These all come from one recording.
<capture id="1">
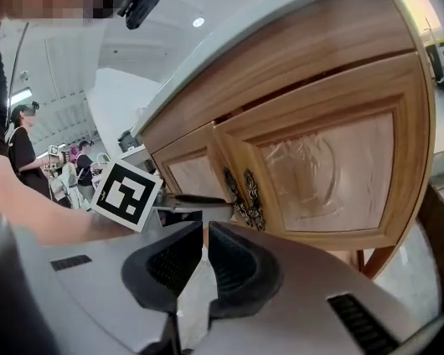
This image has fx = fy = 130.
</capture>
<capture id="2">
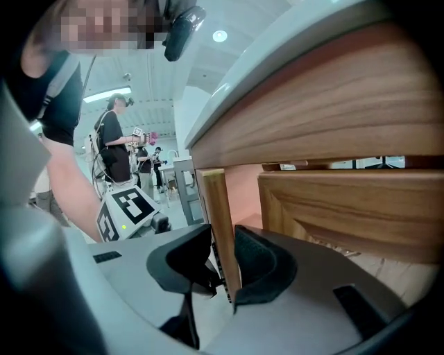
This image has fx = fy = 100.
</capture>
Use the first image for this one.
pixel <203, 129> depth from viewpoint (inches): 8.1
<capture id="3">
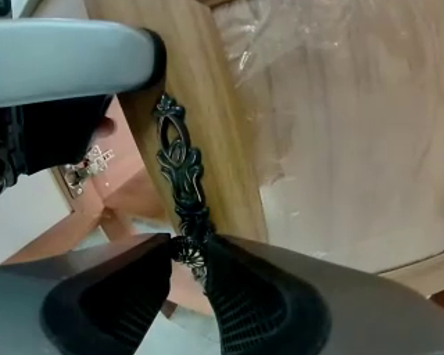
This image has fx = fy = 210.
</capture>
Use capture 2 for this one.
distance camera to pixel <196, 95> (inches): 134.7
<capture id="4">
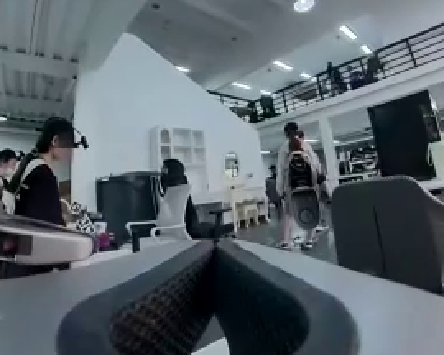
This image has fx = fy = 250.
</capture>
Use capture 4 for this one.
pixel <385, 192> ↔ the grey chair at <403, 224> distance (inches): 4.8
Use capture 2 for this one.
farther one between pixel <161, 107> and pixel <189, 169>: pixel <161, 107>
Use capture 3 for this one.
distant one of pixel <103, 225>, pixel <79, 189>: pixel <103, 225>
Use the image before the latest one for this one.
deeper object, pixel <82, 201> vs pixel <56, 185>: pixel <82, 201>
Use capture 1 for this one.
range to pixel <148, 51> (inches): 153.9
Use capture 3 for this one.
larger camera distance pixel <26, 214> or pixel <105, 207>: pixel <105, 207>
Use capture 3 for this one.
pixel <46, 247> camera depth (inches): 10.4
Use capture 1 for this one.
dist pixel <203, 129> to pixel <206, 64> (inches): 4.1
